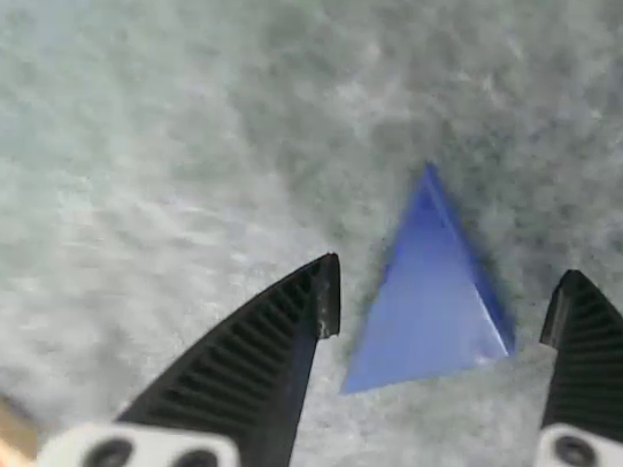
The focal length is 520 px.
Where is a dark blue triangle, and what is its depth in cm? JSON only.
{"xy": [431, 300], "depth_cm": 12.3}
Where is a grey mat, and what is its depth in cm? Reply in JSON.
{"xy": [174, 87], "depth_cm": 12.9}
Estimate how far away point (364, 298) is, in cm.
13.8
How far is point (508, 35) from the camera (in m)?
0.11
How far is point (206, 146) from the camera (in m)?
0.13
